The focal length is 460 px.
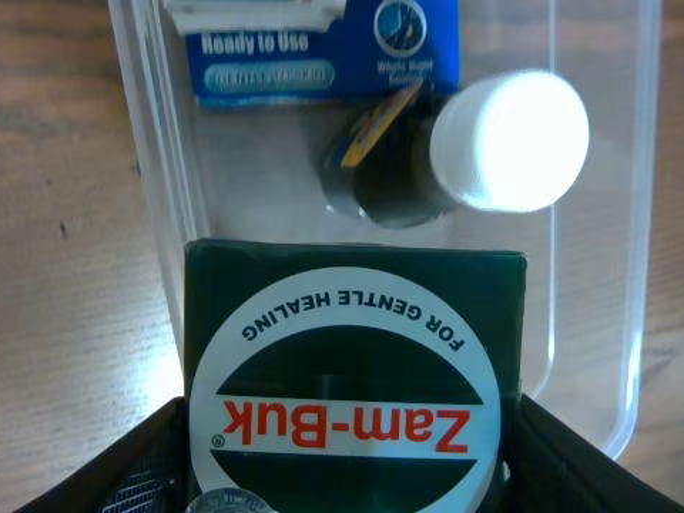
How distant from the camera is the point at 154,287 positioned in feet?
0.634

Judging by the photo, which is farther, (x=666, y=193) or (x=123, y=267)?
(x=666, y=193)

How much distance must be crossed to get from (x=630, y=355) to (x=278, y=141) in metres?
0.237

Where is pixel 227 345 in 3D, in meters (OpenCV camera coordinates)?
(-0.020, 0.016, 0.081)

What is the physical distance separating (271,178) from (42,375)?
125 millimetres

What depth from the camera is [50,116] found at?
171mm

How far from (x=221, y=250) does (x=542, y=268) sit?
0.206m

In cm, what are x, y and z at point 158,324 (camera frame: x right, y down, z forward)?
(-7.8, 2.9, 19.7)

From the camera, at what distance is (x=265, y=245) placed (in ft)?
0.273

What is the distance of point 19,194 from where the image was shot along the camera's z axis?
0.174 m

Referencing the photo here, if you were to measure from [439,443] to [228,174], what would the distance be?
14.5 cm

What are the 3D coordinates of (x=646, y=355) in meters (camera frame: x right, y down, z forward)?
(0.182, 0.059, 0.276)

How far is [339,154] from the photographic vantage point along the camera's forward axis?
17.3 centimetres

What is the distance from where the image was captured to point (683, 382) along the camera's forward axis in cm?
29.0

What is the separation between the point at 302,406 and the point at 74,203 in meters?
0.147

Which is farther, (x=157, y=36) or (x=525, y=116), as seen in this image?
(x=157, y=36)

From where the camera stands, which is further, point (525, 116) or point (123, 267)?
point (123, 267)

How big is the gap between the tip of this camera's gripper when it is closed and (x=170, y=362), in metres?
0.129

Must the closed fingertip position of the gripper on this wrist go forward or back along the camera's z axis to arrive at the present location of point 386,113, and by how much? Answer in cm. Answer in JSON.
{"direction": "forward", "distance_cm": 5.9}

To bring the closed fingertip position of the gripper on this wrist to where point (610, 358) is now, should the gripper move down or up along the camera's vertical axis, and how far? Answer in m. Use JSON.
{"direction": "down", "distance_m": 0.025}

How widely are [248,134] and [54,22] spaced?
0.079 m

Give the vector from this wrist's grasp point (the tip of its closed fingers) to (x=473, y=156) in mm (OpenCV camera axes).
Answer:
(30, -55, 3)

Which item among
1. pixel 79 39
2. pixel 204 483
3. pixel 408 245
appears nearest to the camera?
pixel 204 483

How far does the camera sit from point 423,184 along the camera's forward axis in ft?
0.391

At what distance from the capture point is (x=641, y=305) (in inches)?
10.53

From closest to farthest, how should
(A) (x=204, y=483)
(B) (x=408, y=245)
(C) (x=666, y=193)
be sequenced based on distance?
(A) (x=204, y=483)
(B) (x=408, y=245)
(C) (x=666, y=193)

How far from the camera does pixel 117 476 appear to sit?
0.064 meters
